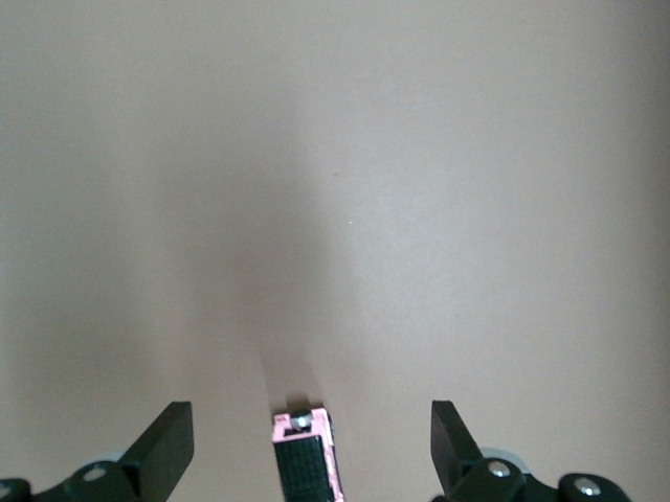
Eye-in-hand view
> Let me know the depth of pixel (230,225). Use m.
0.369
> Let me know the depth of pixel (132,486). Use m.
0.109
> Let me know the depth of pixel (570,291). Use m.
0.369
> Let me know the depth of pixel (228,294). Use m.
0.374
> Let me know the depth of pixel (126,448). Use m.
0.388
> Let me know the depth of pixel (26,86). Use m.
0.361
